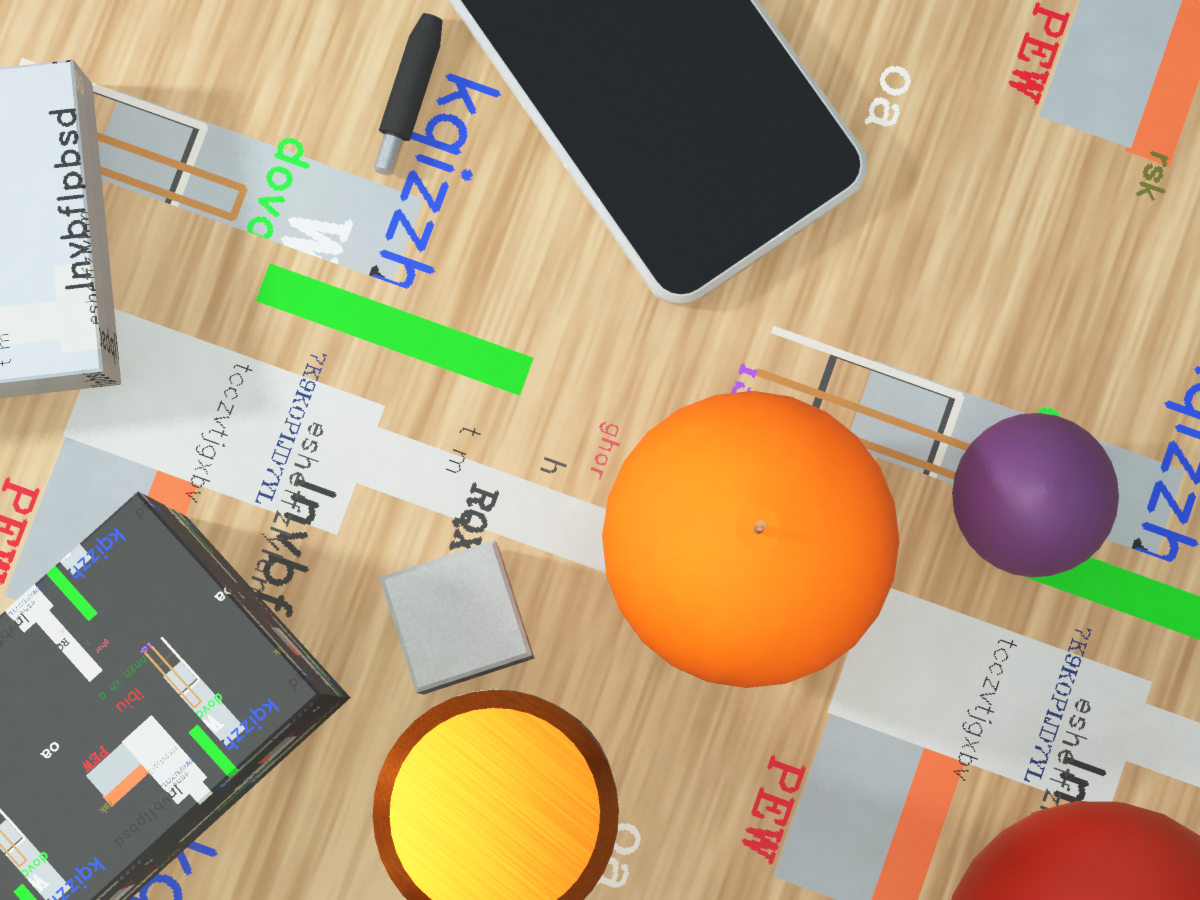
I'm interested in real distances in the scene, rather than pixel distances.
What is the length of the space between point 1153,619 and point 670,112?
188mm

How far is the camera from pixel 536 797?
0.55 m

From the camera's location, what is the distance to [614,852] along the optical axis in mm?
681

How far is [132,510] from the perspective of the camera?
0.62m

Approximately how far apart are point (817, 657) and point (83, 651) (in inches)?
7.03

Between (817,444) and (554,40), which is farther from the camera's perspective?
(554,40)

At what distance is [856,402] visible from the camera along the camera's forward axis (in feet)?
2.28

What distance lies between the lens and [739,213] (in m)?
0.69

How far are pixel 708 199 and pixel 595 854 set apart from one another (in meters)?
0.21

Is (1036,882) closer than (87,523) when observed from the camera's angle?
Yes

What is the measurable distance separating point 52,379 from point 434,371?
3.98 inches

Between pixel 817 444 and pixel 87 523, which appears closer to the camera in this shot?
pixel 817 444

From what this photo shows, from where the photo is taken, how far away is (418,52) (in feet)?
2.28

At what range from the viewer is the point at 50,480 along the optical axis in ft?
2.27

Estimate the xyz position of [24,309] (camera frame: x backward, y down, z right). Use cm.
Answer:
(-66.9, -3.7, -15.0)

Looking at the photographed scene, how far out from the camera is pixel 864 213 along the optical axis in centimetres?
70.0

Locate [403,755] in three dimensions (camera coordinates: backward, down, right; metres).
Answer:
(-0.552, 0.066, -0.042)
